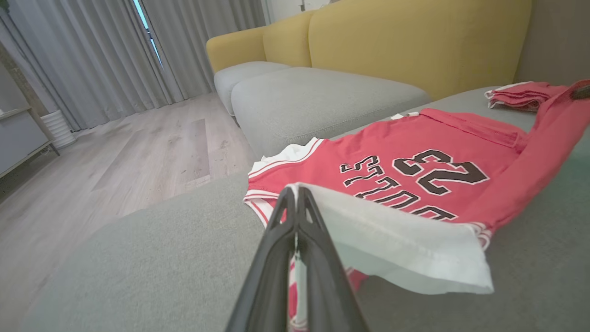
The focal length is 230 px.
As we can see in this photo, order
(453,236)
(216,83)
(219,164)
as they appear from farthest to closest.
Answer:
(216,83) > (219,164) > (453,236)

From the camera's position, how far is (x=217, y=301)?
21.0cm

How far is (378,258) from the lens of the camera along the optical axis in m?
0.12

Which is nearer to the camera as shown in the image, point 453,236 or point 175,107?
point 453,236

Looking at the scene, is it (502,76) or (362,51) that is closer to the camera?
(502,76)

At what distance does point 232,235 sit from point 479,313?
0.818 ft

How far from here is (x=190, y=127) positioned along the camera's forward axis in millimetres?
2026

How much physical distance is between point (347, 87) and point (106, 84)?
3464 mm

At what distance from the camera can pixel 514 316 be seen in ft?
0.53

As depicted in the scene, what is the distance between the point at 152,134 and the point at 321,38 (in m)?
1.70

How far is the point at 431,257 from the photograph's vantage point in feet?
0.41

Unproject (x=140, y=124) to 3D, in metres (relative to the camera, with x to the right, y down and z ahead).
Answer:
(-1.749, -0.583, 2.513)

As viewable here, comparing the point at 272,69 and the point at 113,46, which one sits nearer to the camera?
the point at 272,69

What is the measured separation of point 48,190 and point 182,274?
1977mm

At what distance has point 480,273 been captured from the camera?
0.396 ft

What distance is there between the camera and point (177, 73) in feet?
10.14

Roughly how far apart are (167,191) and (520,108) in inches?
52.39

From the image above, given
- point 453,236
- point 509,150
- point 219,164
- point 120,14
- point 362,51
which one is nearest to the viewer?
point 453,236

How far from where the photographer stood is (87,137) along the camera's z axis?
2513 mm

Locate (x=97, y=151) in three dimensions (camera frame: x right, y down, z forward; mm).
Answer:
(-1782, -224, 1984)

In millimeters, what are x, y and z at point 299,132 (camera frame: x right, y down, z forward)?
(13, -120, 625)

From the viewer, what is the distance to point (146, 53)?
284.5 centimetres

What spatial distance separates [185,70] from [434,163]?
3599mm
